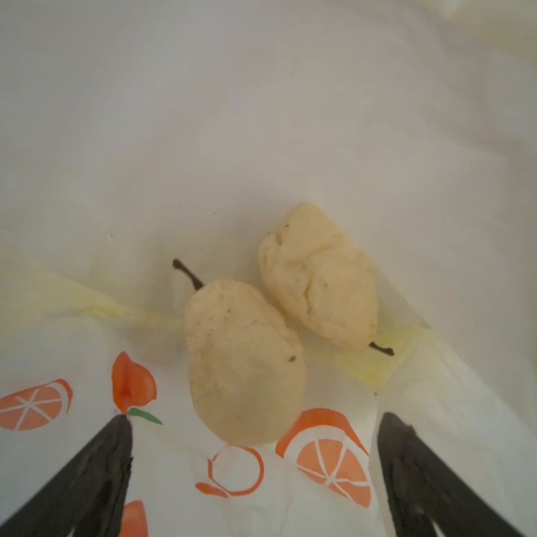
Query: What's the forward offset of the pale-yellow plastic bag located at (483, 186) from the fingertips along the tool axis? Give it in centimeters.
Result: 15.4 centimeters
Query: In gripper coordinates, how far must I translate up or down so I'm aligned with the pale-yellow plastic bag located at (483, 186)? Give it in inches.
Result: up: 1.4 inches
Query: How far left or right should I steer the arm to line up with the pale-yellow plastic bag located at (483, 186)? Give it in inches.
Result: right: 6.4 inches
